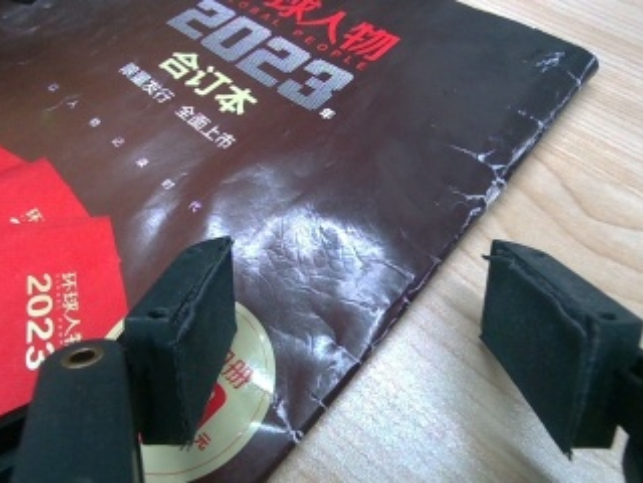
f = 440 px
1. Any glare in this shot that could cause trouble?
Yes, there's a bright whitish reflection on the glossy dark surface near the middle of the image.
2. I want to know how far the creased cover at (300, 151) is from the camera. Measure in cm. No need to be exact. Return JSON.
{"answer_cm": 14}
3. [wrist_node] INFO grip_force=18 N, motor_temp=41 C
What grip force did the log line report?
The log reported a grip force of 18 N.
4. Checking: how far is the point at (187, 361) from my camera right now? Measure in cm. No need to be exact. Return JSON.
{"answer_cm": 7}
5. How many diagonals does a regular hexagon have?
A regular hexagon has 9 diagonals.
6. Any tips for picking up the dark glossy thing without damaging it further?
Grip it gently by an edge and support it from below, since the cover is already creased and worn.
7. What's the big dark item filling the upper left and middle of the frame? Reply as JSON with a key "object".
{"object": "magazine"}
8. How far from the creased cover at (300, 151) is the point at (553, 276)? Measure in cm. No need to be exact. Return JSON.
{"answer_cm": 9}
